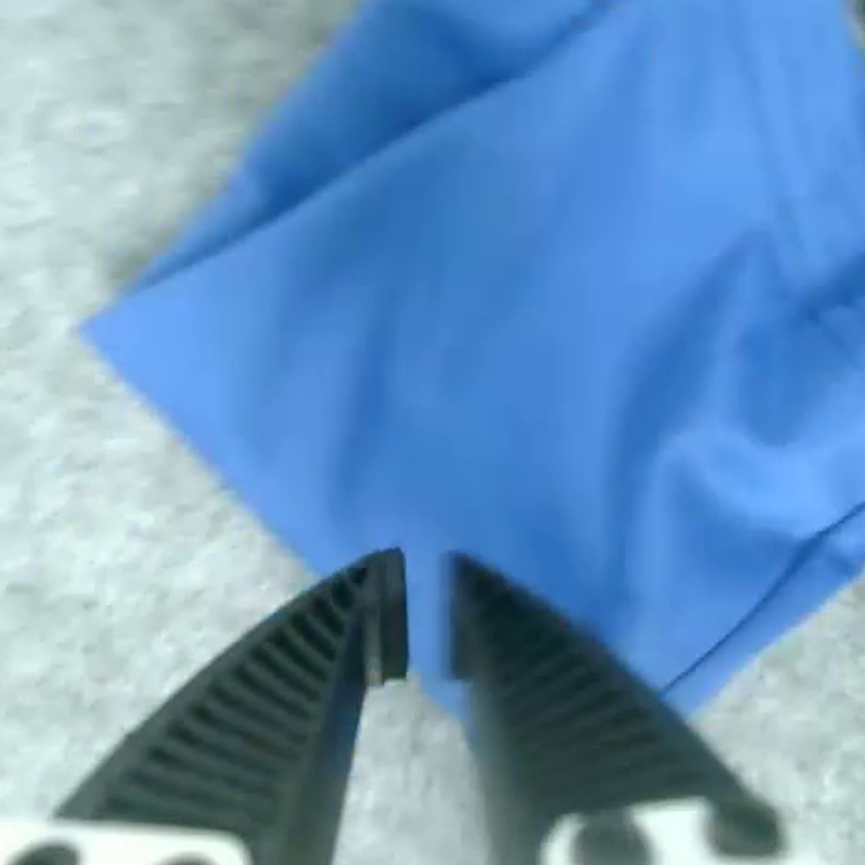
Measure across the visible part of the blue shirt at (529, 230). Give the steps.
True span ≈ 17.3 cm
Endpoints: (338, 35), (862, 571)
Span in the image = sqrt((862 - 338)^2 + (571 - 35)^2) = 750 px
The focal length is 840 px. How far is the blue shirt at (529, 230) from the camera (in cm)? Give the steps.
Depth = focal length * true span / span in the image = 840 * 17.3 / 750 = 19.4 cm
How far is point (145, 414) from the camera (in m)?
0.223
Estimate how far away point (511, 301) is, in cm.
19.8
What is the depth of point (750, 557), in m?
0.195
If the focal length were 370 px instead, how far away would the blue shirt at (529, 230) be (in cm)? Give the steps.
Depth = focal length * true span / span in the image = 370 * 17.3 / 750 = 8.5 cm
